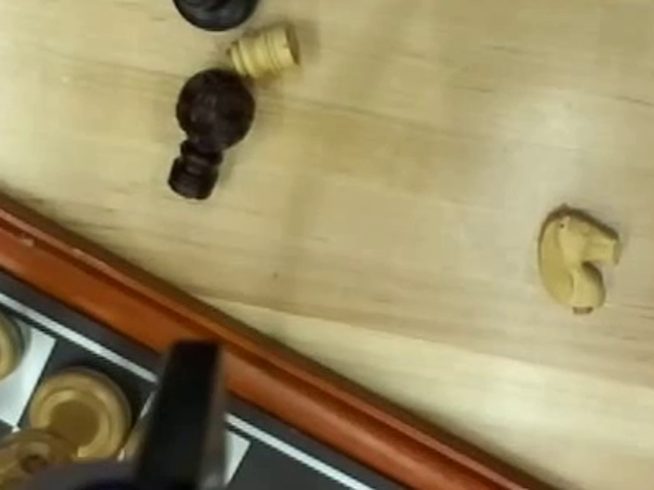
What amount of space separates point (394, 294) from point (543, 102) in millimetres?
85

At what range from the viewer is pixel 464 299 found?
428 mm

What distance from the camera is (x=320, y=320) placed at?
1.429 feet

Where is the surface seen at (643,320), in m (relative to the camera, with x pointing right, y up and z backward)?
(0.112, -0.027, -0.423)

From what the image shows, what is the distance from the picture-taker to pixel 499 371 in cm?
43.3

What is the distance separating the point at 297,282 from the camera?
0.432m

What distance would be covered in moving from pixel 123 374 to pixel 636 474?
190mm

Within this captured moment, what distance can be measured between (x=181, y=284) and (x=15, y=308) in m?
0.059

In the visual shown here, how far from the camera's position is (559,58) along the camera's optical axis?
40.3 centimetres

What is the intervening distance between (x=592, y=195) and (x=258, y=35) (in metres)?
0.127

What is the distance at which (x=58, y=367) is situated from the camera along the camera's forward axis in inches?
17.06

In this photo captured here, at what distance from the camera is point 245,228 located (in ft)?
1.410

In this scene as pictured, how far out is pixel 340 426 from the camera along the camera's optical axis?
0.429 metres

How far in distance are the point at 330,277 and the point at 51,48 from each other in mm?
127

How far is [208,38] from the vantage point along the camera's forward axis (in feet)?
1.363

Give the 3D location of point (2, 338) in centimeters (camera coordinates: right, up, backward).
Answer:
(-11.4, -3.3, -42.3)

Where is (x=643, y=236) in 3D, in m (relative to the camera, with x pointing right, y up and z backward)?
(0.110, 0.003, -0.415)

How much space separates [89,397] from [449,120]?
6.24 inches
